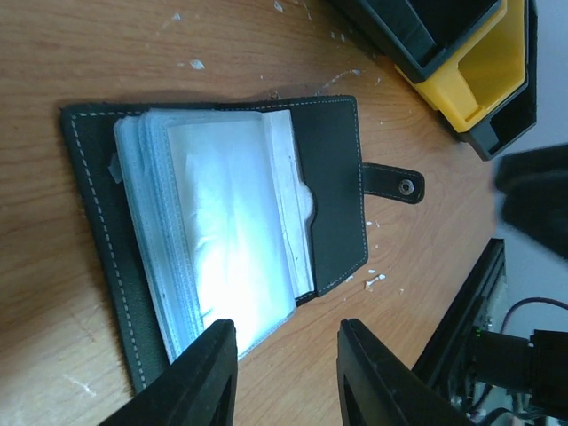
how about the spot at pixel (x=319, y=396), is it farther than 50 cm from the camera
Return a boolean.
false
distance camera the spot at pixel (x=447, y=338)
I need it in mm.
382
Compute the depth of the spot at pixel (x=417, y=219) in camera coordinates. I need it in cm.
33
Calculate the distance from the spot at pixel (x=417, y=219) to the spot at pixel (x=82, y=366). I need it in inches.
12
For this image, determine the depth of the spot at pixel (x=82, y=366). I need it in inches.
4
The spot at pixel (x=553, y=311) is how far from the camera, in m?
0.64
